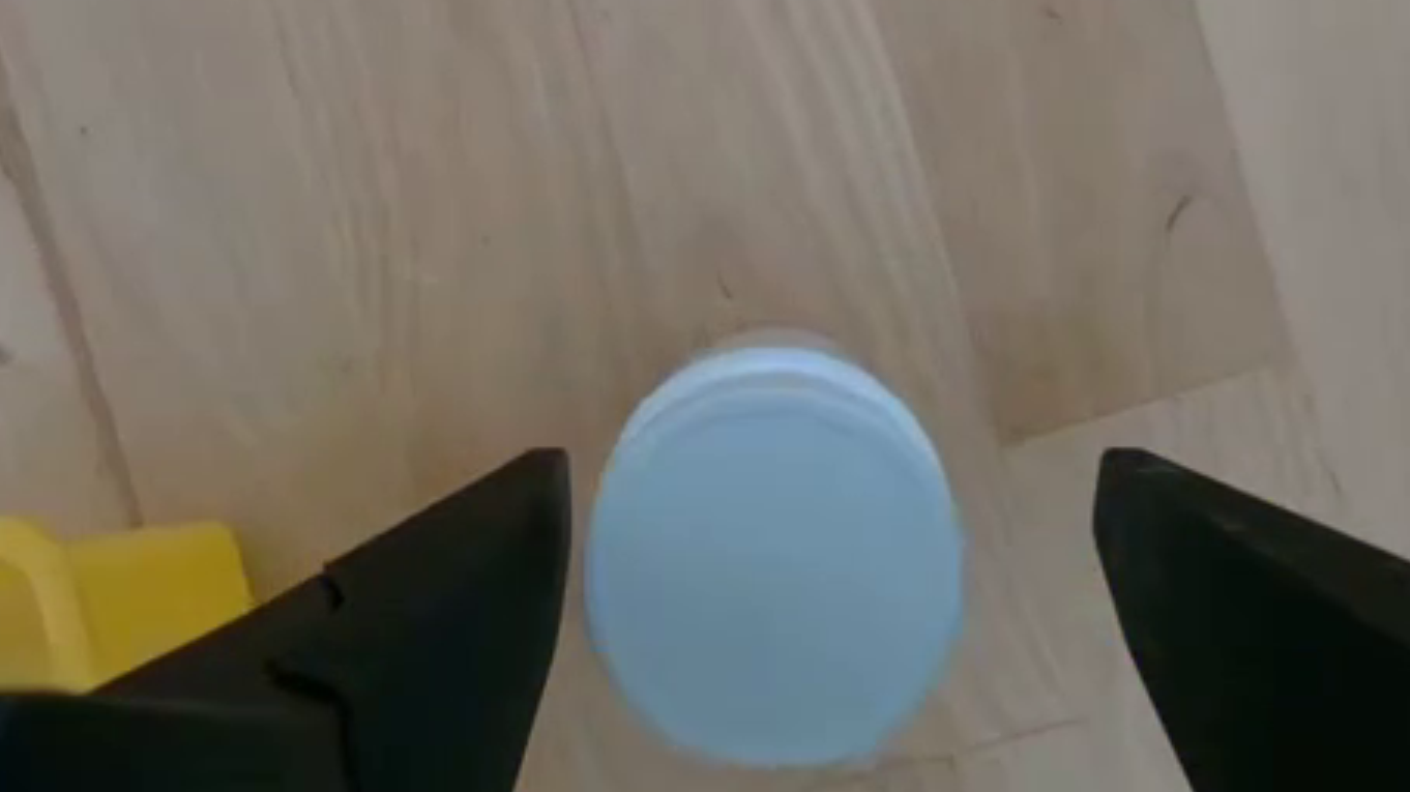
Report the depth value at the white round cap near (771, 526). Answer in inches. 3.9 in
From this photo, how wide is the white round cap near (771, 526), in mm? 37 mm
